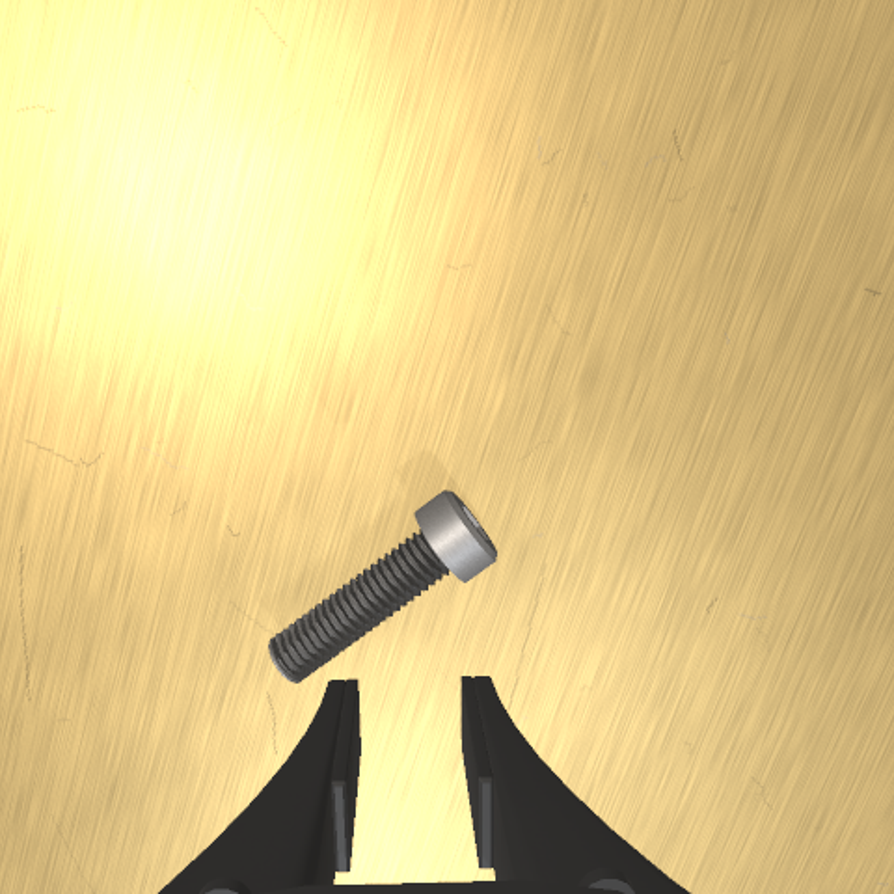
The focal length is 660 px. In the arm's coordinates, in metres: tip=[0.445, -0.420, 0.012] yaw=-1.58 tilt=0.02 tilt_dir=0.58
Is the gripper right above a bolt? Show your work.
Bolt: at (386, 587)
Going straight down, the gripper lands at: (409, 581)
Offset right in the picture ≈ -0.006 m
Offset up in the picture ≈ 0.000 m
Picture right, in the arm's axes = (cos(yaw), sin(yaw)) = (cos(-1.58), sin(-1.58)) = (-0.009, -1.000)
Picture up, in the arm's axes = (-sin(yaw), cos(yaw)) = (1.000, -0.009)
Move = offset right * picture right + offset up * picture up = -0.006 * (-0.009, -1.000) + 0.000 * (1.000, -0.009) = (0.000, 0.006) m
New position = tip + move = (0.445, -0.420) + (0.000, 0.006) = (0.445, -0.414) m
Length of the move = sqrt(0.000^2 + 0.006^2) = 0.006 m
Lined up (within 0.02 m)? 0.006 < 0.02, so yes
